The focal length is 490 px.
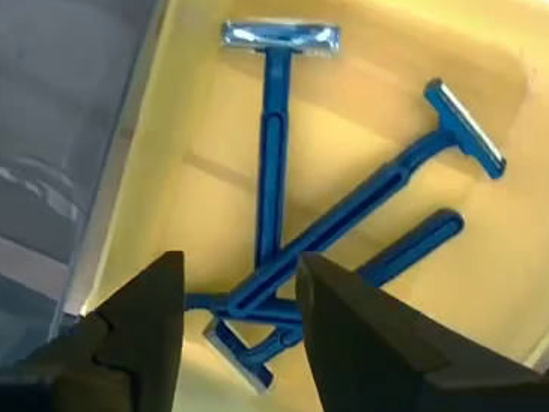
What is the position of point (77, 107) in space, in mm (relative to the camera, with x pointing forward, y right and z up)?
(195, -83, 42)

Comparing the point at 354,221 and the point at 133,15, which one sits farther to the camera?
the point at 354,221

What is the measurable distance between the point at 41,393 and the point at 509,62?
0.19 m

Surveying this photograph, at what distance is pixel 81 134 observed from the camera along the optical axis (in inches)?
7.84

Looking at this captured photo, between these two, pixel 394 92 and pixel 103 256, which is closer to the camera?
pixel 394 92

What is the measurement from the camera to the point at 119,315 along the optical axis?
0.234ft

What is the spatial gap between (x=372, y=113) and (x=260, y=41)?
0.05 meters

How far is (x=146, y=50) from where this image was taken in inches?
7.26

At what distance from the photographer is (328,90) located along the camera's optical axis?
0.19 m

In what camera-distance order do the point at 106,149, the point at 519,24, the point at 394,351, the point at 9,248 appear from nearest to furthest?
1. the point at 394,351
2. the point at 519,24
3. the point at 106,149
4. the point at 9,248

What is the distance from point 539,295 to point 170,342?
18.2 centimetres

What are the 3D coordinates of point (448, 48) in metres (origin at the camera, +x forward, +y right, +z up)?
(0.182, 0.060, 0.056)

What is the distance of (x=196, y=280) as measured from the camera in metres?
0.22

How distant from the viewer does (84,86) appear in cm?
19.1

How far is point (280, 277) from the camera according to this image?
20.3cm

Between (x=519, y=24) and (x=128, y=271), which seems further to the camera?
(x=128, y=271)

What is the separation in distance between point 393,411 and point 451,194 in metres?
0.15

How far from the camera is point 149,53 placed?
18.5cm

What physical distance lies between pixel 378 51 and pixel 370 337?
5.30 inches

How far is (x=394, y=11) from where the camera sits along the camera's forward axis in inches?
6.97

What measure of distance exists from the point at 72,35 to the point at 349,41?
0.11m

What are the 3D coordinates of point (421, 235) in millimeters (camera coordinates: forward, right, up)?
(204, 56, -11)

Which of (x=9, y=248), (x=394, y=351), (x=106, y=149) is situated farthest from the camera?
(x=9, y=248)
